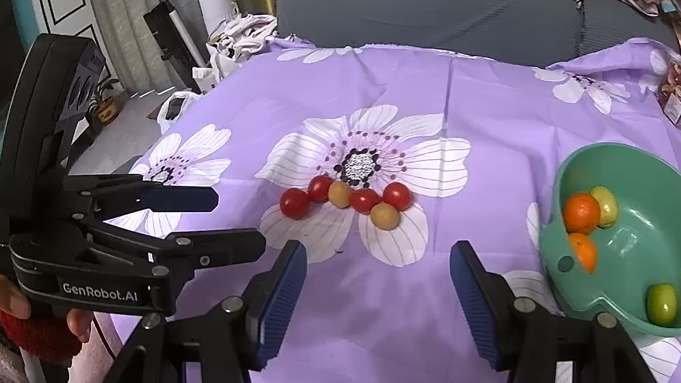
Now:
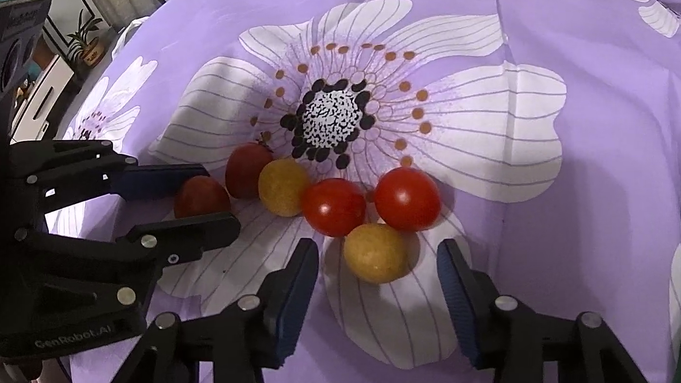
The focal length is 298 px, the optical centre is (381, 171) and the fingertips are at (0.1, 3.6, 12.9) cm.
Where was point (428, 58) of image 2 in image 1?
[405, 138]
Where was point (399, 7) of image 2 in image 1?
[390, 111]
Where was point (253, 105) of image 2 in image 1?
[318, 160]
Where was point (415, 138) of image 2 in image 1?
[399, 174]
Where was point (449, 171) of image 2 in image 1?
[414, 186]
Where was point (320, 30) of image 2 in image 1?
[351, 123]
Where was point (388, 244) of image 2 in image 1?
[389, 214]
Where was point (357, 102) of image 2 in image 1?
[372, 159]
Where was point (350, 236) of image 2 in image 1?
[372, 211]
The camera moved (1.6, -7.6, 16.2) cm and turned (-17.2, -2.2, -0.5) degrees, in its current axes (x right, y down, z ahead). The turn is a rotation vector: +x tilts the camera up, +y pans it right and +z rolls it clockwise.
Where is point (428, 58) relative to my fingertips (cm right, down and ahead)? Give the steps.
Match in image 1: (405, 138)
Lens distortion: too large to triangulate
Depth by eye: about 14.5 cm
Right of the camera: about 2.4 cm
Down from the camera: about -5.9 cm
Offset = (right, down, depth) - fingertips = (2.4, -5.9, 14.5) - (0.1, 3.6, 12.9) = (2.3, -9.5, 1.6) cm
Would closing now pinch that exact spot? no
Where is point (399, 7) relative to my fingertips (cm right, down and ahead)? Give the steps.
Match in image 1: (390, 111)
Lens distortion: too large to triangulate
Depth by eye: about 19.4 cm
Right of the camera: about 1.3 cm
Down from the camera: about -12.1 cm
Offset = (right, down, depth) - fingertips = (1.3, -12.1, 19.4) - (0.1, 3.6, 12.9) = (1.2, -15.7, 6.5) cm
Would closing now pinch that exact spot? no
